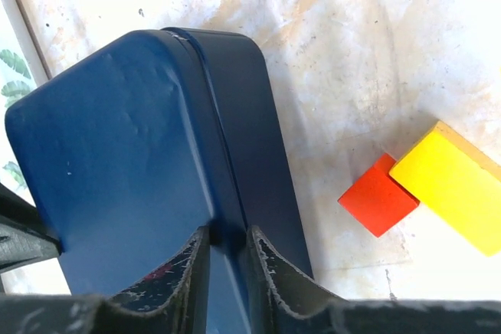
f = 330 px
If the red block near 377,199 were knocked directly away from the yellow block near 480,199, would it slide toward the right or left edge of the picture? Left.
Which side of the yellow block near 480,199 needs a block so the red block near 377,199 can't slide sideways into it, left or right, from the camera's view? Left.
